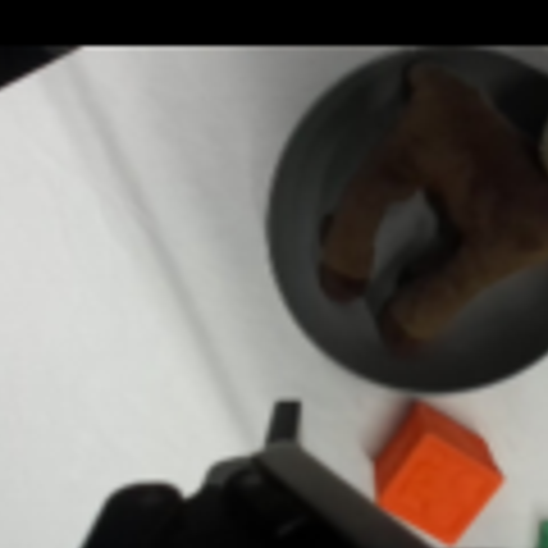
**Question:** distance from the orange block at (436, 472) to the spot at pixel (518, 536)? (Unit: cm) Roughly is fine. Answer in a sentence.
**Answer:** As the crow flies, the orange block at (436, 472) to the spot at pixel (518, 536) is 11 centimetres.

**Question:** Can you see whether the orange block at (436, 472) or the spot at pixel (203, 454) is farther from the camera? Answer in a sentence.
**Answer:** Depth comparison of the orange block at (436, 472) and the spot at pixel (203, 454): the farther is the spot at pixel (203, 454).

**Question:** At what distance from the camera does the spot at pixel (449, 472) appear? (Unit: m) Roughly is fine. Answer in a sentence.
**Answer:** Seen from the camera, the spot at pixel (449, 472) lies at a depth of 0.30 metres.

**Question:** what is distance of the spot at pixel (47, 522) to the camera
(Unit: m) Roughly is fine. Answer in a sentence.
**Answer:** The spot at pixel (47, 522) sits 0.39 metres from the camera.

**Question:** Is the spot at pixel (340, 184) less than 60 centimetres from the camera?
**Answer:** yes

